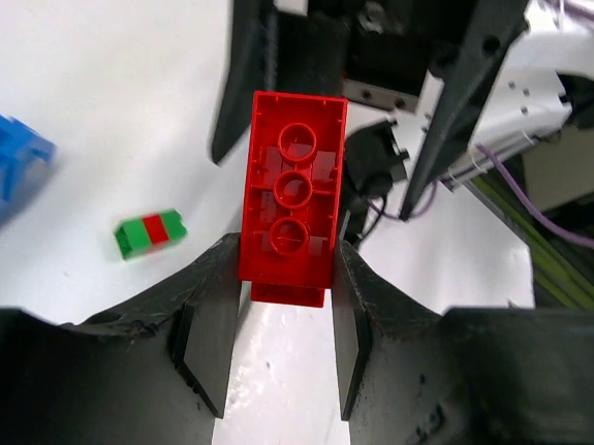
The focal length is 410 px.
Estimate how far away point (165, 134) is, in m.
0.495
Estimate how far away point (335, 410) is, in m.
0.471
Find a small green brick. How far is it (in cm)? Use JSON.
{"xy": [132, 239], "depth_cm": 38.3}
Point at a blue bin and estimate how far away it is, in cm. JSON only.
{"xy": [6, 146], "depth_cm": 27.7}
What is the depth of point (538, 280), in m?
3.053
